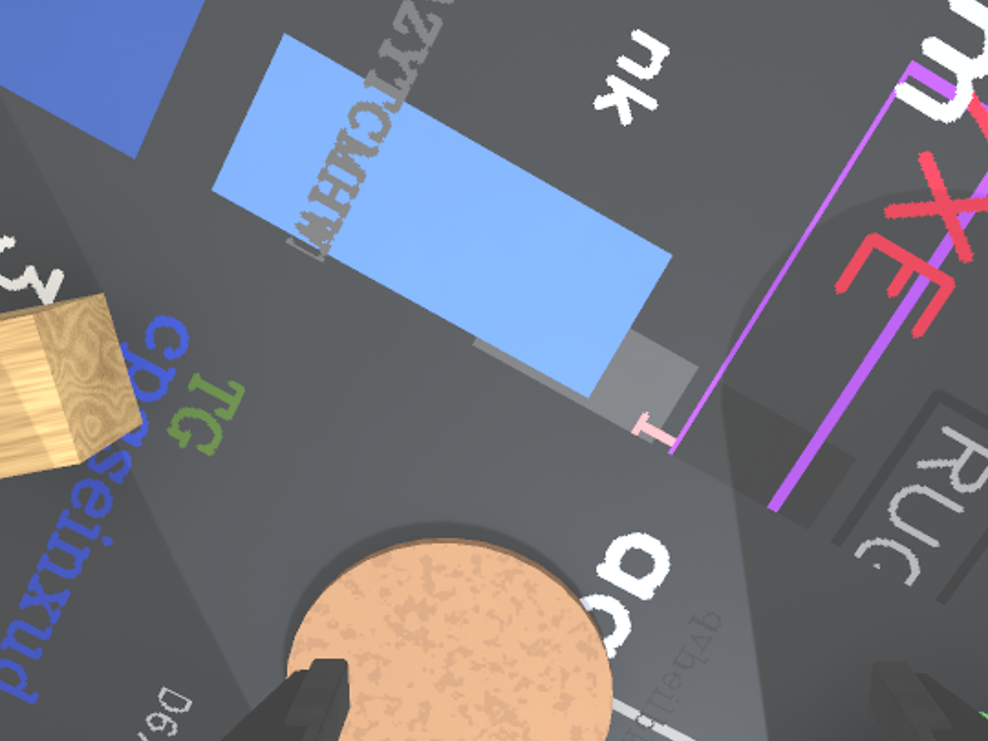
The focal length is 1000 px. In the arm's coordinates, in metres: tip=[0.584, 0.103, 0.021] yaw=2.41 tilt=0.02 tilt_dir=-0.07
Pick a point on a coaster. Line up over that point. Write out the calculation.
Coaster: pixel (460, 687)
Where the gripper would land: (591, 464)
Error right in the image ≈ -0.037 m
Error up in the image ≈ -0.067 m
Image right, in the arm's axes = (cos(yaw), sin(yaw)) = (cos(2.41), sin(2.41)) = (-0.744, 0.668)
Image up, in the arm's axes = (-sin(yaw), cos(yaw)) = (-0.668, -0.744)
Move = error right × image right + error up × image up = -0.037 × (-0.744, 0.668) + (-0.067) × (-0.668, -0.744) = (0.072, 0.025) m
Goal = tip + move = (0.584, 0.103) + (0.072, 0.025) = (0.656, 0.128) m
Length of the move = √(0.072² + 0.025²) = 0.076 m
Lined up before the move (within 0.02 m)? 0.076 ≥ 0.02, so no
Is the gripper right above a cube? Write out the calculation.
Cube: pixel (17, 390)
Where the gripper would land: (591, 464)
Error right in the image ≈ -0.137 m
Error up in the image ≈ 0.029 m
Image right, in the arm's axes = (cos(yaw), sin(yaw)) = (cos(2.41), sin(2.41)) = (-0.744, 0.668)
Image up, in the arm's axes = (-sin(yaw), cos(yaw)) = (-0.668, -0.744)
Move = error right × image right + error up × image up = -0.137 × (-0.744, 0.668) + 0.029 × (-0.668, -0.744) = (0.083, -0.113) m
Goal = tip + move = (0.584, 0.103) + (0.083, -0.113) = (0.667, -0.010) m
Length of the move = √(0.083² + (-0.113)²) = 0.140 m
Lined up (within 0.02 m)? 0.140 ≥ 0.02, so no
